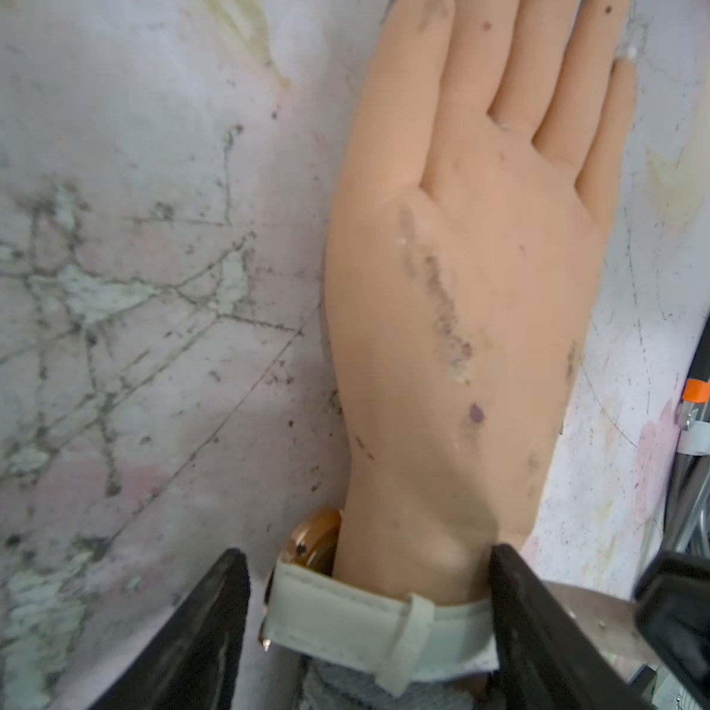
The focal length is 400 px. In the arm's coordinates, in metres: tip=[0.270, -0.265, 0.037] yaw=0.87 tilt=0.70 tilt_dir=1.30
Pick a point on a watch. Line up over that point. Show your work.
Watch: pixel (378, 620)
Going straight down, the gripper lands at: (368, 571)
Offset right in the image ~ -0.007 m (as if seen from straight overhead; perspective puts the point's pixel right of the landing spot)
Offset up in the image ~ 0.001 m
Image right, in the arm's axes = (cos(yaw), sin(yaw)) = (cos(0.87), sin(0.87)) = (0.645, 0.764)
Image up, in the arm's axes = (-sin(yaw), cos(yaw)) = (-0.764, 0.645)
Move = offset right * image right + offset up * image up = -0.007 * (0.645, 0.764) + 0.001 * (-0.764, 0.645) = (-0.005, -0.005) m
Goal = tip + move = (0.270, -0.265) + (-0.005, -0.005) = (0.265, -0.270) m
Distance to move = sqrt((-0.005)**2 + (-0.005)**2) = 0.007 m
Lined up to begin with (within 0.02 m)? 0.007 < 0.02, so yes
